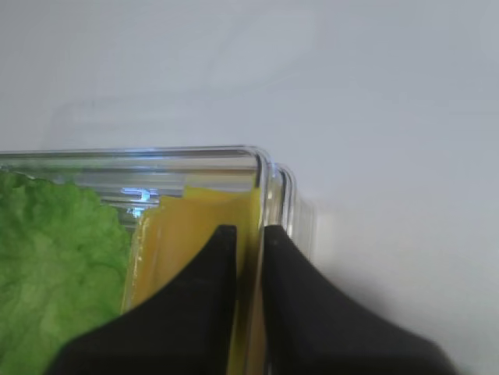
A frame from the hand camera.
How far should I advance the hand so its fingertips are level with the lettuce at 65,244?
81 mm

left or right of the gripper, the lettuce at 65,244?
Left

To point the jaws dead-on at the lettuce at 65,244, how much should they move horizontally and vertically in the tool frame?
Left 103 mm and down 46 mm

